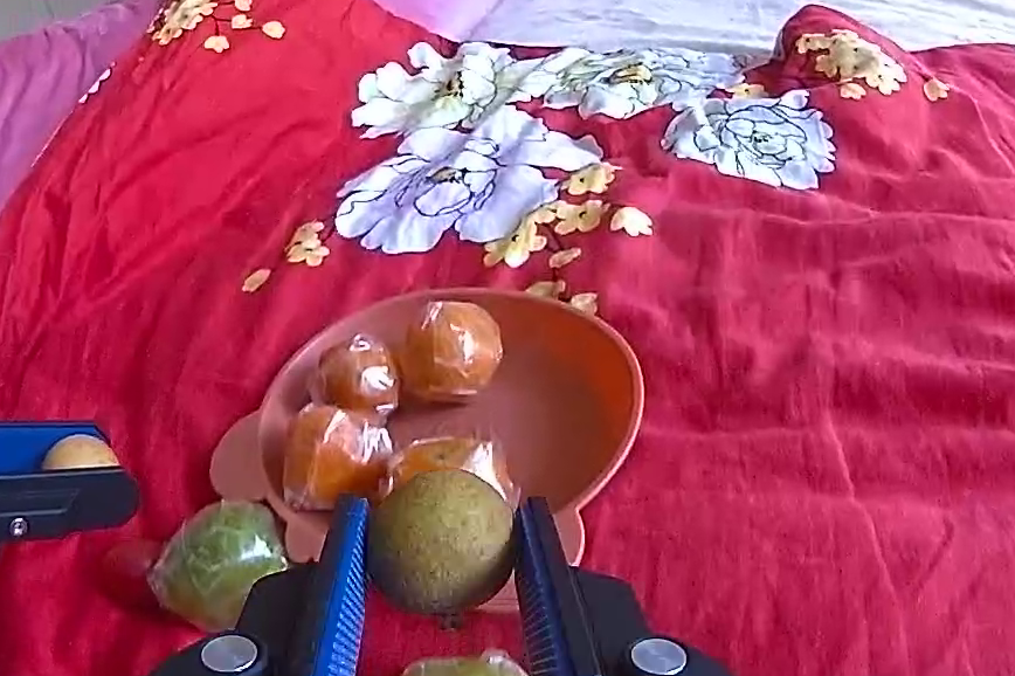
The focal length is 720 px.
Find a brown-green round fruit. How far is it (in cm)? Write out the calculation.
Location: (440, 537)
Edges: (440, 470), (440, 618)
Span in pixels = 618 − 470 = 148 px
Physical span ≈ 2.4 cm
Distance = focal length × physical span / span in pixels = 720 × 2.4 / 148 = 11.7 cm
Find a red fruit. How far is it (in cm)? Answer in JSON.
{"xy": [125, 564], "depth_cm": 25.4}
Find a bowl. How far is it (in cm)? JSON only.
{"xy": [594, 395], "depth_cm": 26.6}
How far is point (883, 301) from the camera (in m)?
0.259
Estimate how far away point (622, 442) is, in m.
0.227
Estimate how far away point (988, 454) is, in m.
0.193
